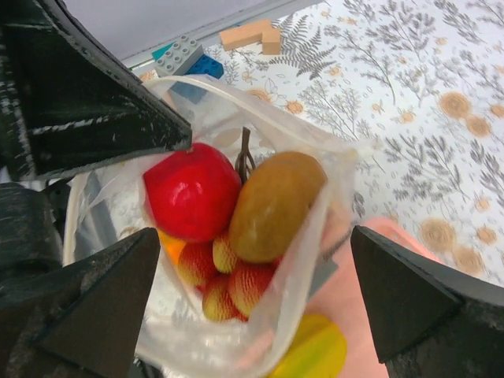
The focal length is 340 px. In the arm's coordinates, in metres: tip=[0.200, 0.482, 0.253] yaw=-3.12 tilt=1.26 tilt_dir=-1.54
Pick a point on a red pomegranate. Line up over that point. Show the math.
Red pomegranate: pixel (193, 181)
Where the gripper would land: (264, 272)
Gap right in the picture ≈ -0.045 m
Gap up in the picture ≈ 0.054 m
Picture right, in the arm's axes = (cos(yaw), sin(yaw)) = (cos(-3.12), sin(-3.12)) = (-1.000, -0.022)
Picture up, in the arm's axes = (-sin(yaw), cos(yaw)) = (0.022, -1.000)
Move = gap right × picture right + gap up × picture up = -0.045 × (-1.000, -0.022) + 0.054 × (0.022, -1.000) = (0.046, -0.053) m
Target = tip + move = (0.200, 0.482) + (0.046, -0.053) = (0.246, 0.429) m
Length of the move = √(0.046² + (-0.053)²) = 0.070 m
Already lined up (within 0.02 m)? 0.070 ≥ 0.02, so no
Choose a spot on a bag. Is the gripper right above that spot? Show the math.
Bag: pixel (207, 350)
Where the gripper would land: (264, 272)
Gap right in the picture ≈ -0.037 m
Gap up in the picture ≈ -0.050 m
Picture right, in the arm's axes = (cos(yaw), sin(yaw)) = (cos(-3.12), sin(-3.12)) = (-1.000, -0.022)
Picture up, in the arm's axes = (-sin(yaw), cos(yaw)) = (0.022, -1.000)
Move = gap right × picture right + gap up × picture up = -0.037 × (-1.000, -0.022) + (-0.050) × (0.022, -1.000) = (0.036, 0.051) m
Target = tip + move = (0.200, 0.482) + (0.036, 0.051) = (0.236, 0.533) m
Length of the move = √(0.036² + 0.051²) = 0.062 m
Lined up (within 0.02 m)? 0.062 ≥ 0.02, so no
